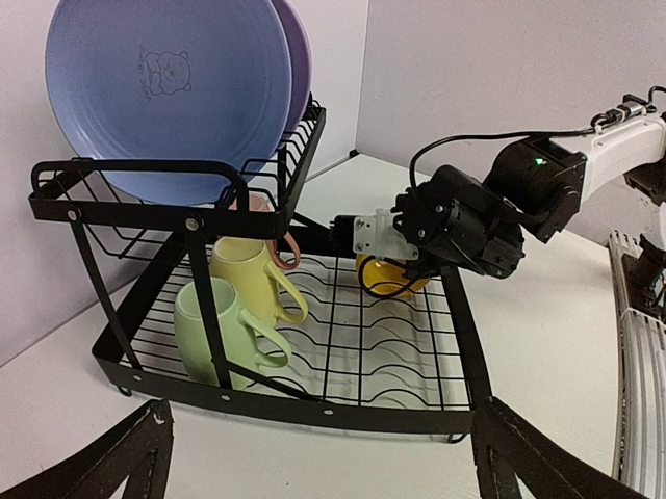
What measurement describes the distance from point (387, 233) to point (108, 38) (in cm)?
30.7

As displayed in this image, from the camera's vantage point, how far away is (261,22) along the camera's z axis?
0.181 metres

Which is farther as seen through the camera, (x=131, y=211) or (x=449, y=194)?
(x=449, y=194)

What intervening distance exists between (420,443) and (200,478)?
0.227 metres

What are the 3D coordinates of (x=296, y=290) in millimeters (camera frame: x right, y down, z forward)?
(-29, 52, 389)

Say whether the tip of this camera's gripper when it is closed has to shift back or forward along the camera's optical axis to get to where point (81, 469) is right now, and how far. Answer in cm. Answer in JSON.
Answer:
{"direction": "back", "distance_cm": 4.0}

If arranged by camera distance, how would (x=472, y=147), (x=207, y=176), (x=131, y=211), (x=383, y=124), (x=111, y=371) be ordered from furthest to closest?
(x=383, y=124)
(x=472, y=147)
(x=111, y=371)
(x=207, y=176)
(x=131, y=211)

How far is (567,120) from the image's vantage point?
63.8 cm

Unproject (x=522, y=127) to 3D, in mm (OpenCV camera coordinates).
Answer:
(470, -273, 711)

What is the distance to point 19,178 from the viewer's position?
1.026ft

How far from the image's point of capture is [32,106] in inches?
11.64

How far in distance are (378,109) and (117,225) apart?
837mm

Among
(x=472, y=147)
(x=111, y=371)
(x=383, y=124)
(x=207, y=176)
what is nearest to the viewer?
(x=207, y=176)

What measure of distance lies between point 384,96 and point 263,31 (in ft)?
2.533

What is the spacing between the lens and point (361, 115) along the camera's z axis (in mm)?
948

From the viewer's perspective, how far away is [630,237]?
0.645 meters

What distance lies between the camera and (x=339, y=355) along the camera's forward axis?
403 millimetres

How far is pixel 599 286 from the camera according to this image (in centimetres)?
54.5

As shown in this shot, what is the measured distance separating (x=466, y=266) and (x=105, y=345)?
1.252 ft

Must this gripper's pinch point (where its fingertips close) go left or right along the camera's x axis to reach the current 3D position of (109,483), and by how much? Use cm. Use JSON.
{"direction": "left", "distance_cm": 4.8}

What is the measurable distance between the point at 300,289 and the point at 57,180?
346 millimetres

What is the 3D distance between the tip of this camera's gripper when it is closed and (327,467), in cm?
26.5

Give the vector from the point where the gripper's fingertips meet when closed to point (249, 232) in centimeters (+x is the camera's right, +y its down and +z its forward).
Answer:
(-4.2, -5.9, 10.9)

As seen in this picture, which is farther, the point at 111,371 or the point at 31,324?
the point at 31,324

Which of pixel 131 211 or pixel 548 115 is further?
pixel 548 115

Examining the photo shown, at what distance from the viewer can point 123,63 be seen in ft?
0.700

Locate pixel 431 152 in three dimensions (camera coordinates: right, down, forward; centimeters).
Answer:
(28.3, -23.8, 87.4)
